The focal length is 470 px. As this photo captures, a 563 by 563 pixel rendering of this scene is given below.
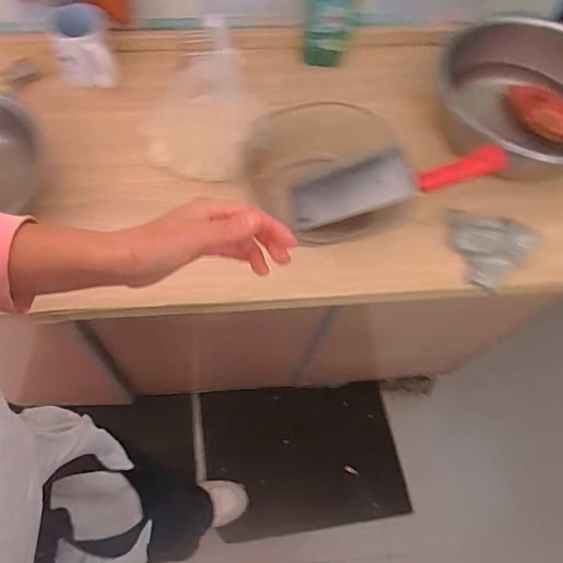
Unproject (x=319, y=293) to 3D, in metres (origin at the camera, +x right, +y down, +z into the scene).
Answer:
(0.048, 0.014, 0.624)

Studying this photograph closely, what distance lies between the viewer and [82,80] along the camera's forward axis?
72.0cm

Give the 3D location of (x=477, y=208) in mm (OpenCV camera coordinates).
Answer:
(277, -106, 701)

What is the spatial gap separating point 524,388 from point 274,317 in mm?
1002

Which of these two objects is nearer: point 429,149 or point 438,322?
point 429,149

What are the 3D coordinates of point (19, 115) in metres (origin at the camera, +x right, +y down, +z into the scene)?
(-0.365, -0.230, 0.612)

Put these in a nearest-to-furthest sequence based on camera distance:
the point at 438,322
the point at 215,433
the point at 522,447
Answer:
the point at 438,322
the point at 215,433
the point at 522,447

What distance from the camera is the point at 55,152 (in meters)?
0.672

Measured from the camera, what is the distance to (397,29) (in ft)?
2.707

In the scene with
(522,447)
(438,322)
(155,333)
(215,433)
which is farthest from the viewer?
(522,447)

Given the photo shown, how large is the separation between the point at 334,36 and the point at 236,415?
927mm

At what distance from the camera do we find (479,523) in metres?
1.463

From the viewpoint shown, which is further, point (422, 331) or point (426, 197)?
point (422, 331)

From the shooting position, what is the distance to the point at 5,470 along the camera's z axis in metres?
0.233

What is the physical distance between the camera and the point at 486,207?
704 millimetres

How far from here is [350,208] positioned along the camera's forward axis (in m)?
0.635

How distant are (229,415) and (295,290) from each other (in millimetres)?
741

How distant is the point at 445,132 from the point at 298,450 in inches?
33.38

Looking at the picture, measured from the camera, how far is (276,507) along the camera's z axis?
46.94 inches

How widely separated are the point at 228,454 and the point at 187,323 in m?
0.579

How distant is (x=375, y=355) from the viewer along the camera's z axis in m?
0.994

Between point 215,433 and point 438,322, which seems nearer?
point 438,322

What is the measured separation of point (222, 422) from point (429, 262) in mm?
795
